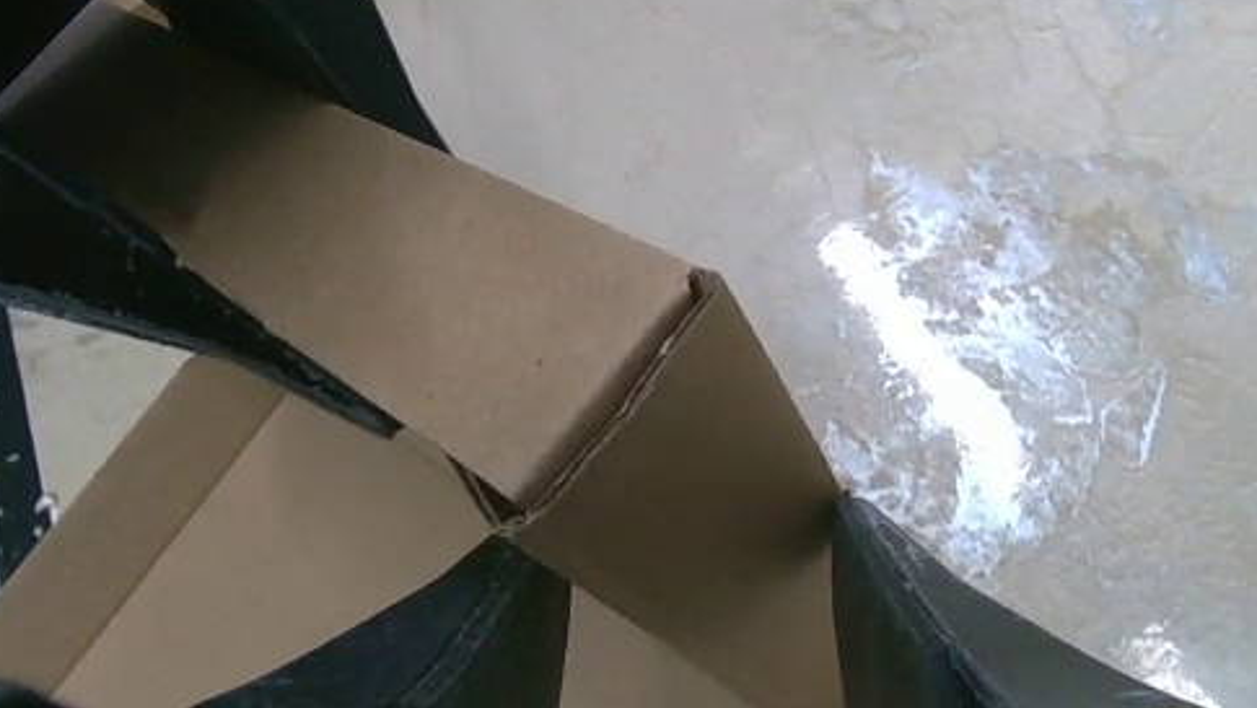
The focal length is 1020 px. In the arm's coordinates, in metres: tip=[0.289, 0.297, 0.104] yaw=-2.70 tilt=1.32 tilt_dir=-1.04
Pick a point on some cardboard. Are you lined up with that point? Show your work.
Cardboard: at (592, 372)
Where the gripper would land if it went straight down: (697, 517)
Offset right in the image ≈ 0.009 m, ignoring height (the point only appears left of the landing spot because of the viewpoint)
Offset up in the image ≈ -0.003 m
Image right, in the arm's axes = (cos(yaw), sin(yaw)) = (cos(-2.70), sin(-2.70)) = (-0.904, -0.427)
Image up, in the arm's axes = (-sin(yaw), cos(yaw)) = (0.427, -0.904)
Move = offset right × image right + offset up × image up = 0.009 × (-0.904, -0.427) + (-0.003) × (0.427, -0.904) = (-0.009, -0.001) m
Target = tip + move = (0.289, 0.297) + (-0.009, -0.001) = (0.280, 0.296) m
Distance to move = √((-0.009)² + (-0.001)²) = 0.009 m
Lined up (within 0.02 m)? 0.009 < 0.02, so yes
